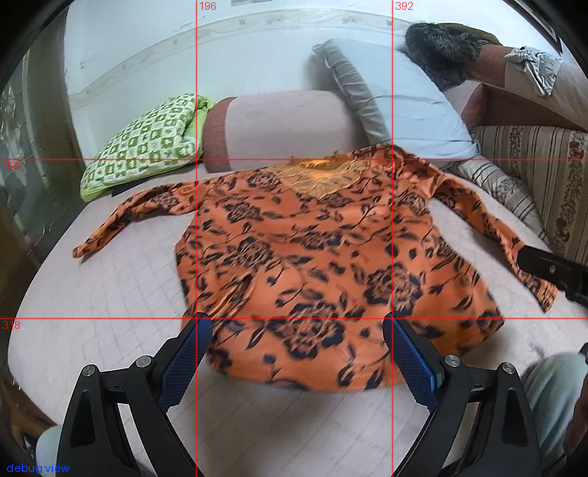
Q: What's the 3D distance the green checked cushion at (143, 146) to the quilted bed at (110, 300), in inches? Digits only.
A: 20.3
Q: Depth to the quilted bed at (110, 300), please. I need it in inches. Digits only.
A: 12.5
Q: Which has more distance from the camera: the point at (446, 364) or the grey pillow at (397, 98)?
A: grey pillow at (397, 98)
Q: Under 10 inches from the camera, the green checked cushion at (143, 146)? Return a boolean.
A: false
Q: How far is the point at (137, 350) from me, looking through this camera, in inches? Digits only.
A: 10.2
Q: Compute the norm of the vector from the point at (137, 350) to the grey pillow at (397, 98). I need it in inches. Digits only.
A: 34.6
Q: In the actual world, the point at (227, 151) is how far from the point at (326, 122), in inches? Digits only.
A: 12.7
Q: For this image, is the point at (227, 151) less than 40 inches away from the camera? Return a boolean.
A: true
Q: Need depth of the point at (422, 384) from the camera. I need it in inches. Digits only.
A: 2.6
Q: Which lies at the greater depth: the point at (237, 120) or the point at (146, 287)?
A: point at (237, 120)
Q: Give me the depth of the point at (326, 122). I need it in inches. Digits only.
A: 24.3
